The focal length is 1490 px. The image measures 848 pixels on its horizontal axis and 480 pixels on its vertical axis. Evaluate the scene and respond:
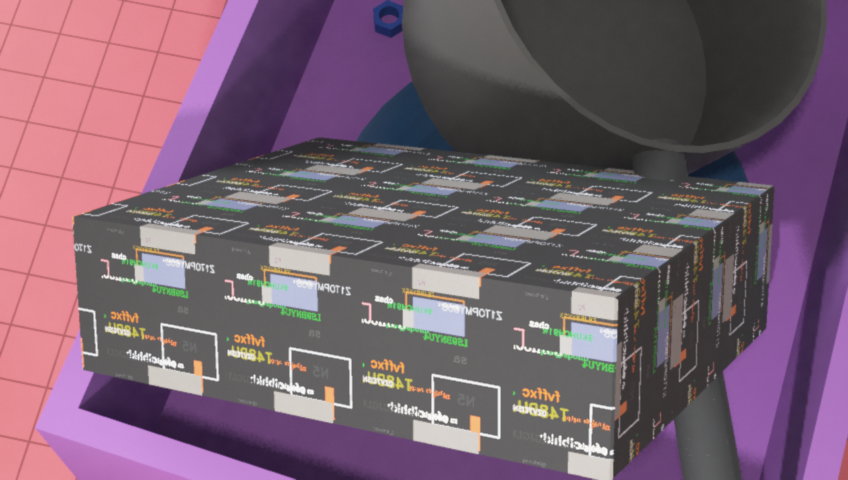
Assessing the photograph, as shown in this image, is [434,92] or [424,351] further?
[434,92]

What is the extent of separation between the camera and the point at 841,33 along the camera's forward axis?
0.786 m

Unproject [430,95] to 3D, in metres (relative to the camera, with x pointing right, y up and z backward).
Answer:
(0.003, 0.065, -0.674)

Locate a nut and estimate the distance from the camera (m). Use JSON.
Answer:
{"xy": [384, 11], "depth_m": 0.786}

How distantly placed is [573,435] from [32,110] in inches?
16.18

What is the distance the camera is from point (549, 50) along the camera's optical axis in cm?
71.3

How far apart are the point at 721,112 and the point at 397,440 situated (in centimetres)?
22.1

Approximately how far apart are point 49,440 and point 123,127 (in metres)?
0.224

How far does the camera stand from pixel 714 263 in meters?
0.536

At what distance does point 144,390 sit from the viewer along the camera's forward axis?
26.06 inches

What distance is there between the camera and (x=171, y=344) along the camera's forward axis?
1.787 feet

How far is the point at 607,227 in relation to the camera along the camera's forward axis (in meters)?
0.534

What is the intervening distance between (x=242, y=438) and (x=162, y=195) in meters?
0.157

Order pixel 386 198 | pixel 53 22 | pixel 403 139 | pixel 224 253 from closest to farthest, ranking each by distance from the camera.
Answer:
pixel 224 253 → pixel 386 198 → pixel 403 139 → pixel 53 22

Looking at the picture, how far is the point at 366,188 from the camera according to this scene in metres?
0.595

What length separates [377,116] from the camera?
74.1 cm

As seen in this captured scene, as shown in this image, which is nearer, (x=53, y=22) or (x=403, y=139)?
(x=403, y=139)

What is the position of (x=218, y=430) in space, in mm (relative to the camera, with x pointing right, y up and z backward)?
(-96, -89, -698)
